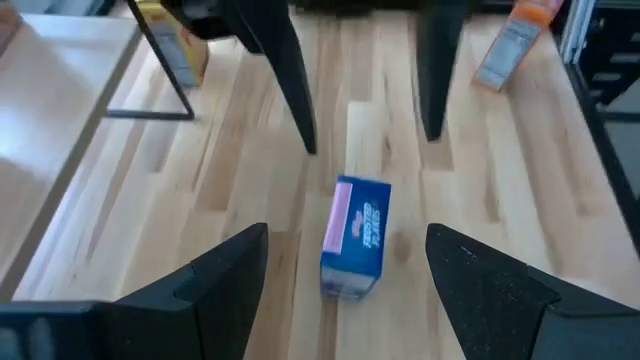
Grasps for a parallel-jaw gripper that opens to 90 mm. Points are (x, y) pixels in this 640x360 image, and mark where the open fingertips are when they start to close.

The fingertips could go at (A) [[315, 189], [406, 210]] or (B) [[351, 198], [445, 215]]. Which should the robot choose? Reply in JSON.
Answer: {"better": "A", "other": "finger_hits_object"}

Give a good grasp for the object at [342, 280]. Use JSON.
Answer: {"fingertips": [[314, 228], [393, 243]]}

